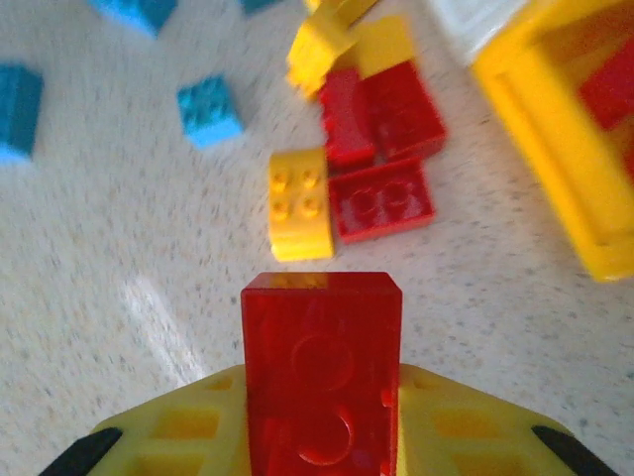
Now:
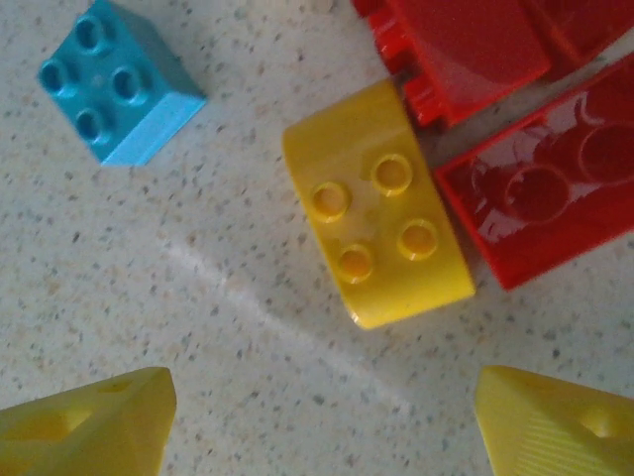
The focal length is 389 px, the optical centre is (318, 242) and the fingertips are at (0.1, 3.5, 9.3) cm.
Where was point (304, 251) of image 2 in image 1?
[259, 215]
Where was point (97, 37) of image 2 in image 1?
[211, 86]
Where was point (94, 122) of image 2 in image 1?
[191, 117]
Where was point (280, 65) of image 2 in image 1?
[284, 128]
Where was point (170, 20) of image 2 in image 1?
[244, 93]
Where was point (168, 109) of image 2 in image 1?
[226, 126]
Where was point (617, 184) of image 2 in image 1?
[393, 206]
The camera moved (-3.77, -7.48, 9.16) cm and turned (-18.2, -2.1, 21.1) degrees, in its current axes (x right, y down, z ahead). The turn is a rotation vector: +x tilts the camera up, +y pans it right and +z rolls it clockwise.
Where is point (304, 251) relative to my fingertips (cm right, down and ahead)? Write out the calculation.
In image 1: (259, 215)
Lens distortion: small
Without the rotation = (259, 215) rotated by (18.2, 2.1, -21.1) degrees = (240, 110)
Shift in y = 110 − 251 = -141 px
Pixels from centre = 110 − 242 = -132 px
Depth = (focal length × move down − pixels from centre × move ahead) ÷ shift = (389 × (-7.48) − (-132) × 9.16) ÷ (-141) = (-2909.72 − (-1209.12)) ÷ (-141) = -1700.6 ÷ (-141) = 12.1 cm
Right of the camera = (x − centre x) × depth ÷ focal length = (304 − 318) × 12.1 ÷ 389 = -0.4 cm
Down from the camera = (y − centre y) × depth ÷ focal length = (251 − 242) × 12.1 ÷ 389 = 0.3 cm
From the fingertips = (right, down, depth) − fingertips = (-0.4, 0.3, 12.1) − (0.1, 3.5, 9.3) = (-0.5, -3.2, 2.8) cm
Would closing now pinch that exact spot? no
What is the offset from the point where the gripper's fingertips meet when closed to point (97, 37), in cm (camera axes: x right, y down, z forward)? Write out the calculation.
In image 1: (211, 86)
Lens distortion: small
Without the rotation = (211, 86) rotated by (18.2, 2.1, -21.1) degrees = (126, -17)
Shift in y = -17 − 37 = -54 px
Pixels from centre = -17 − 242 = -259 px
Depth = (focal length × move down − pixels from centre × move ahead) ÷ shift = (389 × (-7.48) − (-259) × 9.16) ÷ (-54) = (-2909.72 − (-2372.44)) ÷ (-54) = -537.28 ÷ (-54) = 9.9 cm
Right of the camera = (x − centre x) × depth ÷ focal length = (97 − 318) × 9.9 ÷ 389 = -5.6 cm
Down from the camera = (y − centre y) × depth ÷ focal length = (37 − 242) × 9.9 ÷ 389 = -5.2 cm
From the fingertips = (right, down, depth) − fingertips = (-5.6, -5.2, 9.9) − (0.1, 3.5, 9.3) = (-5.7, -8.7, 0.6) cm
Would closing now pinch that exact spot? no
